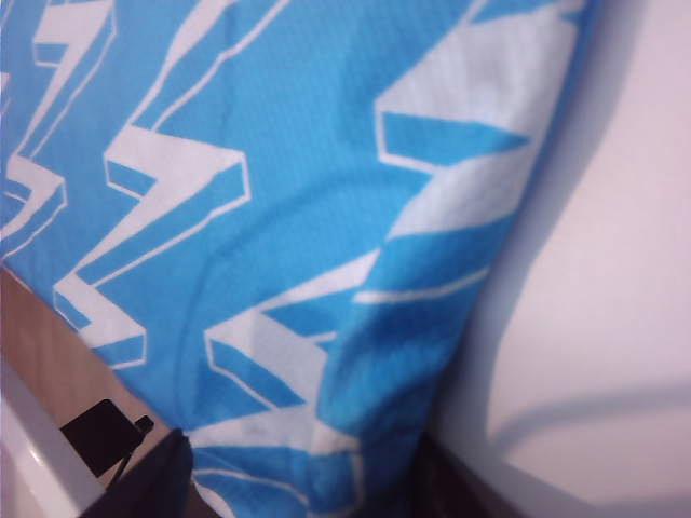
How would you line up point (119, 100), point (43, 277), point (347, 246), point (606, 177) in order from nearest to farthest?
point (606, 177), point (347, 246), point (119, 100), point (43, 277)

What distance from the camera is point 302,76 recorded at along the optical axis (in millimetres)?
109

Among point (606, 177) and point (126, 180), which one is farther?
point (126, 180)

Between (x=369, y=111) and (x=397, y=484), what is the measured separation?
76mm

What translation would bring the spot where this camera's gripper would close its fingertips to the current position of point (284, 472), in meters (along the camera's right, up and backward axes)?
(-0.008, -0.018, -0.030)

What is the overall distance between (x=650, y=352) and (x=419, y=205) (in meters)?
0.044

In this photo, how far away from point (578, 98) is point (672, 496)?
65 millimetres

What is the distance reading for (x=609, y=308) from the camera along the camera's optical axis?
0.080m

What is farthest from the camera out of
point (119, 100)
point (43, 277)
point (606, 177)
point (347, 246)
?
point (43, 277)

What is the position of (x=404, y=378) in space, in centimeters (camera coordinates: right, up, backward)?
(1.0, -2.3, -9.2)

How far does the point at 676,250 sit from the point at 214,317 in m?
0.113

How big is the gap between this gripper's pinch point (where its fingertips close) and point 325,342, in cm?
2.6

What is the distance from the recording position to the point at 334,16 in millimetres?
102

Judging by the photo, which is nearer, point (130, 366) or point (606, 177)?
point (606, 177)

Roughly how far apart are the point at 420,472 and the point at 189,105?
0.359 feet

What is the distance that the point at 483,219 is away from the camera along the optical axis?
0.085 meters

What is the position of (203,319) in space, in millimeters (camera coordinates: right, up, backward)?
(-44, -19, -146)

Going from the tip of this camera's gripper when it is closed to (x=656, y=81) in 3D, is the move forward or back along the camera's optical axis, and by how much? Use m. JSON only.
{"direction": "back", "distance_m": 0.024}

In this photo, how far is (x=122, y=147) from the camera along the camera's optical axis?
0.160 m

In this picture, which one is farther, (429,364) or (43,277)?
(43,277)

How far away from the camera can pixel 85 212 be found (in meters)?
0.182

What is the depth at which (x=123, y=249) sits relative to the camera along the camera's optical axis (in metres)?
0.169

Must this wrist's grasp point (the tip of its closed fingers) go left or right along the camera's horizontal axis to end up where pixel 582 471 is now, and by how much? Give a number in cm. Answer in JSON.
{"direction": "right", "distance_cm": 4.9}

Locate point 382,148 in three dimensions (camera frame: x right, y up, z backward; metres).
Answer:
(0.006, 0.022, -0.099)

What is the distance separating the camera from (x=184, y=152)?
0.460ft

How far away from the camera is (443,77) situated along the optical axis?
0.089 meters

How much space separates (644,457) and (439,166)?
5.9 centimetres
